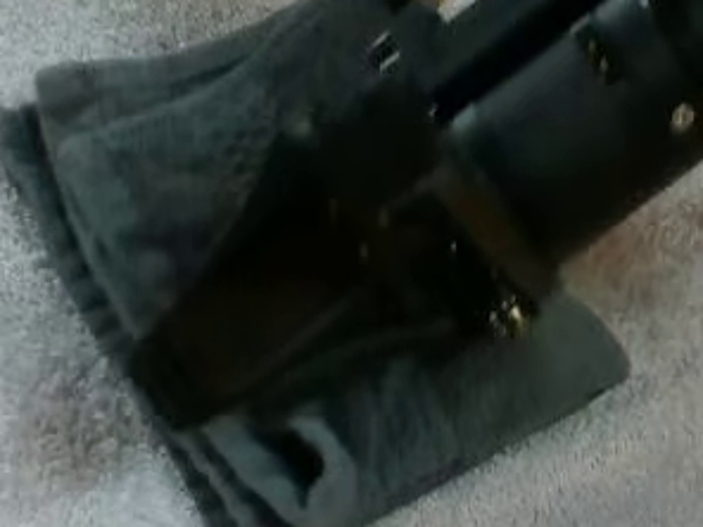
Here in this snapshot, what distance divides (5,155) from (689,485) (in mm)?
230

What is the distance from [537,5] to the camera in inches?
12.43

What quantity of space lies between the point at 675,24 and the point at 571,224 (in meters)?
0.049

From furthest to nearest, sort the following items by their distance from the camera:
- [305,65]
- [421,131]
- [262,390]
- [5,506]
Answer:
[305,65] → [5,506] → [262,390] → [421,131]

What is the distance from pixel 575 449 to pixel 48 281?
16.5 cm

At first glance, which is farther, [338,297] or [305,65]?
[305,65]

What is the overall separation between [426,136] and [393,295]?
1.87 inches

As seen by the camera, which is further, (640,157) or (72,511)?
(72,511)

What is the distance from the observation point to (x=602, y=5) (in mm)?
314

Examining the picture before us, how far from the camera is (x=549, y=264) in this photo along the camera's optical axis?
33.4cm

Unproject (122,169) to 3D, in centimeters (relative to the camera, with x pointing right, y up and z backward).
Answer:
(-6.5, 2.6, -43.2)

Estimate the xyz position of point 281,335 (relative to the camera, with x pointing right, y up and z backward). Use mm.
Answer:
(-15, -16, -325)

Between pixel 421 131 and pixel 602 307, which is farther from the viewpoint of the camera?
pixel 602 307

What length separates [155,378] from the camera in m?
0.333

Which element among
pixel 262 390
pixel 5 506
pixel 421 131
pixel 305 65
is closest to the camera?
pixel 421 131

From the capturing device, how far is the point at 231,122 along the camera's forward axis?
0.451m

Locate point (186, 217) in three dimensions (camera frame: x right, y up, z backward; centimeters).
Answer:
(-4.7, 1.3, -43.1)

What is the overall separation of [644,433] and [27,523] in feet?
0.638

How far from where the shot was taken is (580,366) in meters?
0.457

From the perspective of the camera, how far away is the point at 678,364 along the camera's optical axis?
0.479m

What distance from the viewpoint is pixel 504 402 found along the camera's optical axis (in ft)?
1.430

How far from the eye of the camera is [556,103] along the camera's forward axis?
1.040ft

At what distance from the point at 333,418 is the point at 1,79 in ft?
0.448
